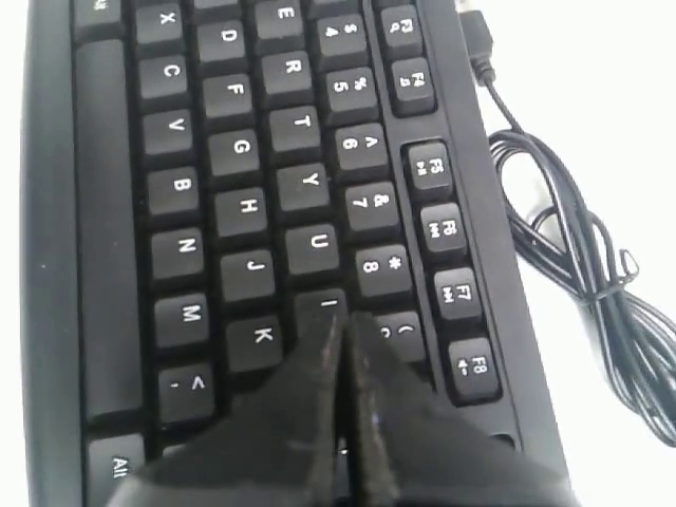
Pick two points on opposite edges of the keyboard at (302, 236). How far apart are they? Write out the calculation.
Real span ≈ 14.1 cm
Opposite edges: (23, 256), (506, 222)
Apparent span = √((506 - 23)² + (256 - 222)²) = 484 px
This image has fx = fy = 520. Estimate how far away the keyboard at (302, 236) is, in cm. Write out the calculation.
Distance = focal length × real span / apparent span = 520 × 14.1 / 484 = 15.1 cm
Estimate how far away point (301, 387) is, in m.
0.081
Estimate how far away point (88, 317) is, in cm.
14.5
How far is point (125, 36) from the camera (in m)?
0.166
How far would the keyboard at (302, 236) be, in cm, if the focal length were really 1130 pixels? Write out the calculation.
Distance = focal length × real span / apparent span = 1130 × 14.1 / 484 = 32.9 cm
